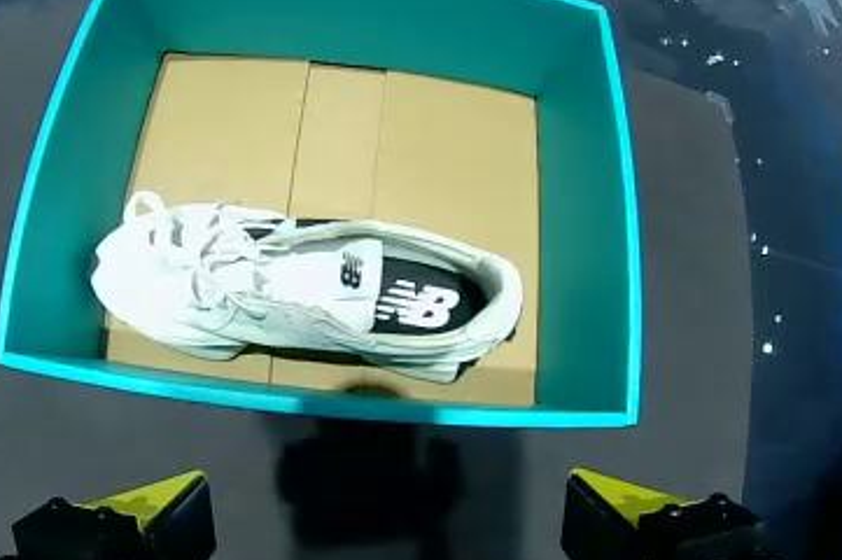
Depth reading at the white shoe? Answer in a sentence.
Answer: That's 27.9cm.
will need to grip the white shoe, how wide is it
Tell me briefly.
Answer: Just about 7.6cm.
